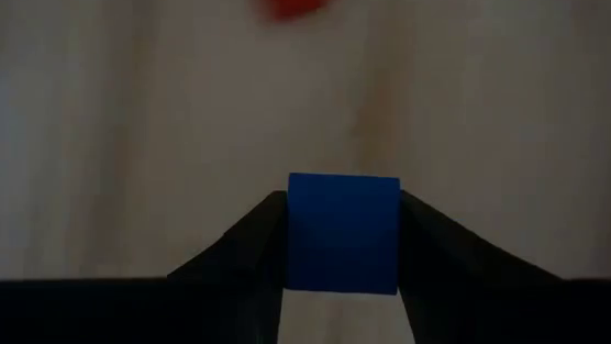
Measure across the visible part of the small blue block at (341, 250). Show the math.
Real span ≈ 3.0 cm
Edges: (340, 292), (345, 175)
Apparent span = √((345 − 340)² + (292 − 175)²) = 117 px
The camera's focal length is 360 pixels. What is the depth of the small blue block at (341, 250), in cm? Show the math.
Depth = focal length × real span / apparent span = 360 × 3.0 / 117 = 9.2 cm
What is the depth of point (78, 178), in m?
0.191
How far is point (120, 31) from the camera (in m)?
0.185
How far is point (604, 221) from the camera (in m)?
0.173
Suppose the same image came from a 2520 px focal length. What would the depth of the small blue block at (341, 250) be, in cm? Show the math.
Depth = focal length × real span / apparent span = 2520 × 3.0 / 117 = 64.6 cm
